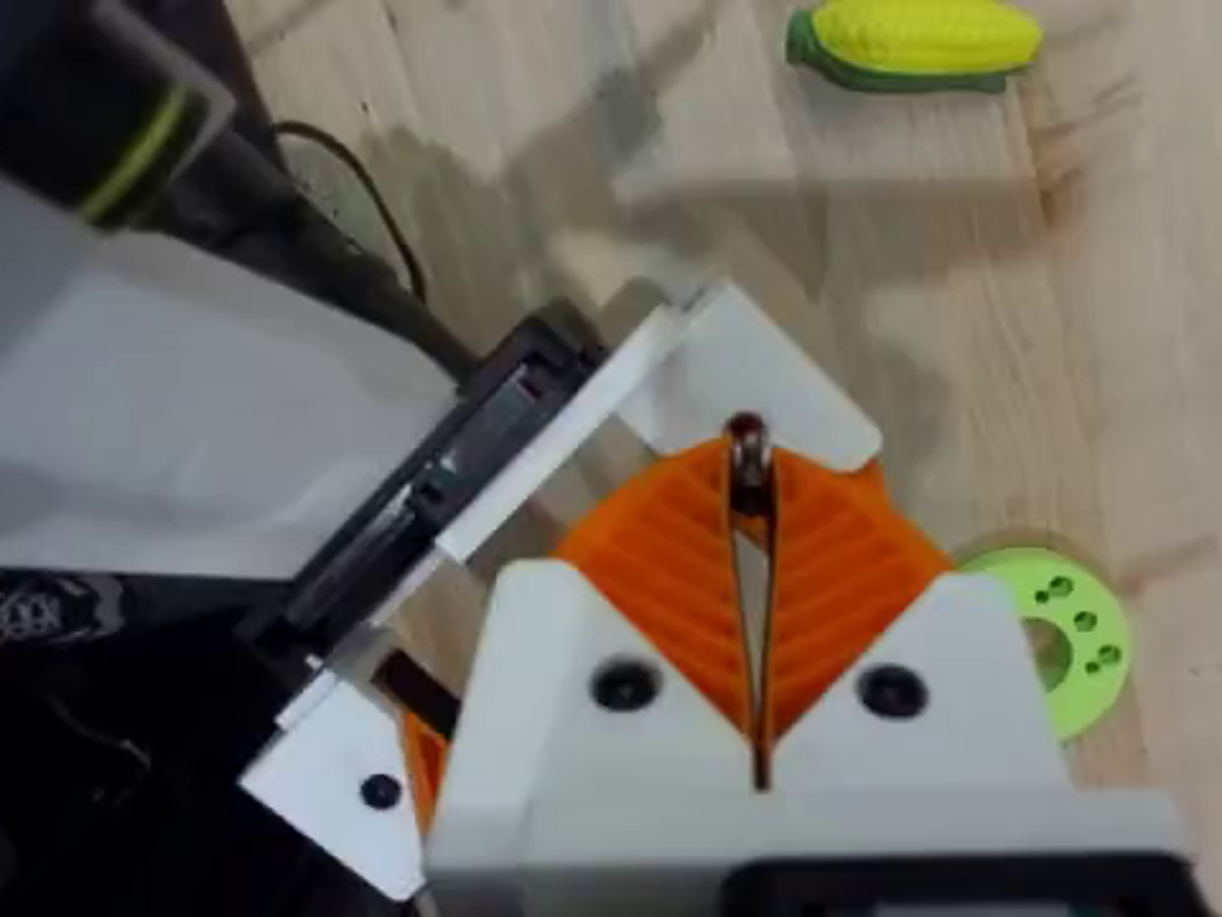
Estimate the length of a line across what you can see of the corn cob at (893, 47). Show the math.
Physical size: about 9.3 cm
Edges: (785, 47), (1042, 47)
Size in pixels = 1042 - 785 = 257 px
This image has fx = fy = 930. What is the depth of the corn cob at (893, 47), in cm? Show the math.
Distance = focal length * physical size / size in pixels = 930 * 9.3 / 257 = 33.7 cm
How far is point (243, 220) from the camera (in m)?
0.207
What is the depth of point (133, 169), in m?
0.124
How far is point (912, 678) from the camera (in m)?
0.118
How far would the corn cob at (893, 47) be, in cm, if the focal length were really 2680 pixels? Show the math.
Distance = focal length * physical size / size in pixels = 2680 * 9.3 / 257 = 97.0 cm
